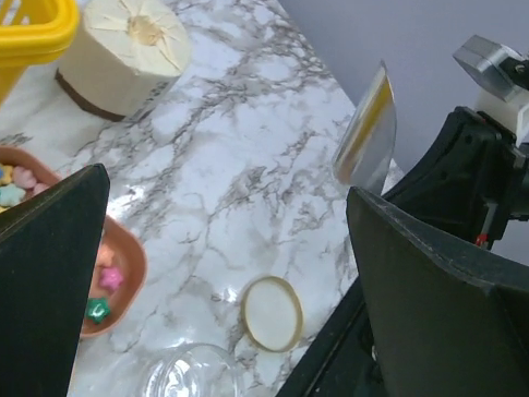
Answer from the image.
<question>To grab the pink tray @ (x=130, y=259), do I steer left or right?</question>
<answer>left</answer>
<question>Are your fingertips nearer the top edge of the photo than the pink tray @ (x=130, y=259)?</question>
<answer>yes</answer>
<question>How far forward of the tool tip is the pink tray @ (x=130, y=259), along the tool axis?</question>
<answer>9.9 cm</answer>
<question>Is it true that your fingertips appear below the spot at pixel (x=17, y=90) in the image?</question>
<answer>yes</answer>
